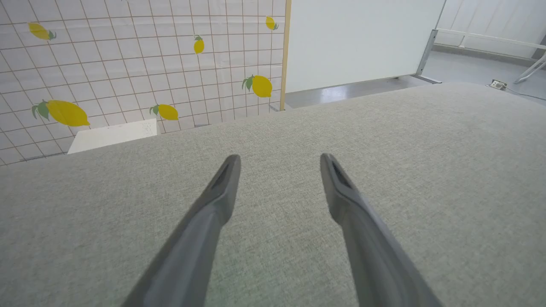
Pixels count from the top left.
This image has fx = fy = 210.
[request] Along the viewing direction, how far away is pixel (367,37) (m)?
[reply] I'd say 1.050 m.
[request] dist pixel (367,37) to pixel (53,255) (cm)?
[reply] I'd say 128.3 cm.
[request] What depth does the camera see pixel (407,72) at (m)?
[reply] It's roughly 1.342 m from the lens.
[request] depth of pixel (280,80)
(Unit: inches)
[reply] I'd estimate 31.2 in.
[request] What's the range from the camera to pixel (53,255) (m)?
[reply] It's 0.112 m away.
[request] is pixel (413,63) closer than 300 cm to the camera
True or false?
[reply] True.
